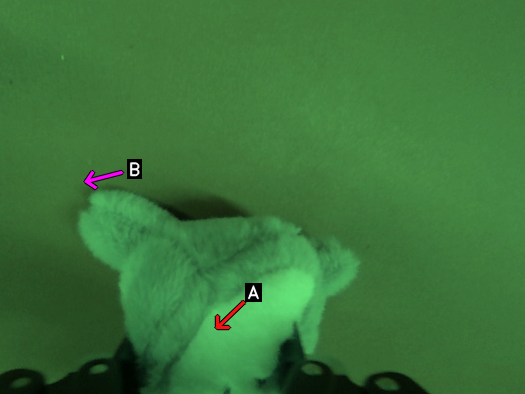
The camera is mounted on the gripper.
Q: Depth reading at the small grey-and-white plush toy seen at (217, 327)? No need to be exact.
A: Estimated at 131 millimetres.
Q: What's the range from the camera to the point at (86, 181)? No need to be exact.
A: I'd say 160 millimetres.
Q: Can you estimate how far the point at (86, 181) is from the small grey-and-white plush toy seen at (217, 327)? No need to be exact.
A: About 78 millimetres apart.
